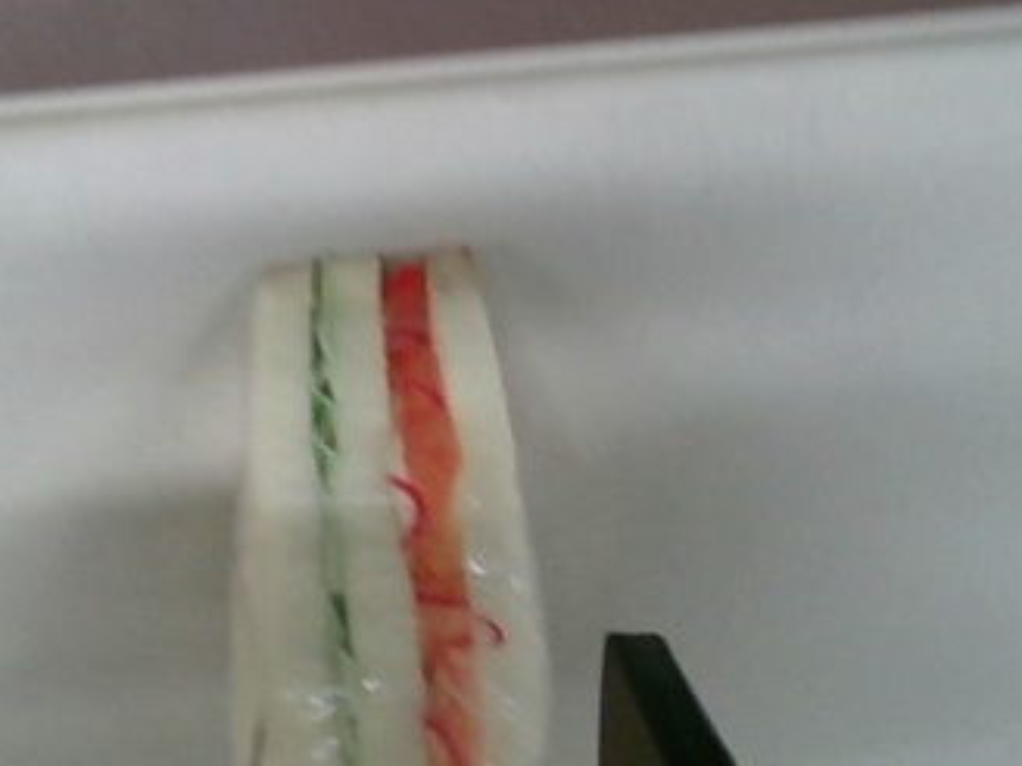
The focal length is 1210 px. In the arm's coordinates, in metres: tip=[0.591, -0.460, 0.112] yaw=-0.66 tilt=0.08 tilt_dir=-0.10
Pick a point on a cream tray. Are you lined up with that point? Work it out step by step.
Cream tray: at (898, 312)
Going straight down, the gripper lands at: (254, 485)
Error right in the image ≈ 0.152 m
Error up in the image ≈ 0.024 m
Image right, in the arm's axes = (cos(yaw), sin(yaw)) = (cos(-0.66), sin(-0.66)) = (0.790, -0.613)
Image up, in the arm's axes = (-sin(yaw), cos(yaw)) = (0.613, 0.790)
Move = error right * image right + error up * image up = 0.152 * (0.790, -0.613) + 0.024 * (0.613, 0.790) = (0.135, -0.074) m
Target = tip + move = (0.591, -0.460) + (0.135, -0.074) = (0.726, -0.534) m
Distance to move = sqrt(0.135^2 + (-0.074)^2) = 0.154 m
Lined up (within 0.02 m)? 0.154 >= 0.02, so no
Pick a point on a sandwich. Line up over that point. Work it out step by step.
Sandwich: at (387, 590)
Going straight down, the gripper lands at: (254, 485)
Error right in the image ≈ 0.024 m
Error up in the image ≈ -0.014 m
Image right, in the arm's axes = (cos(yaw), sin(yaw)) = (cos(-0.66), sin(-0.66)) = (0.790, -0.613)
Image up, in the arm's axes = (-sin(yaw), cos(yaw)) = (0.613, 0.790)
Move = error right * image right + error up * image up = 0.024 * (0.790, -0.613) + (-0.014) * (0.613, 0.790) = (0.010, -0.026) m
Target = tip + move = (0.591, -0.460) + (0.010, -0.026) = (0.601, -0.486) m
Distance to move = sqrt(0.010^2 + (-0.026)^2) = 0.028 m
Lined up before moving (within 0.02 m)? 0.028 >= 0.02, so no
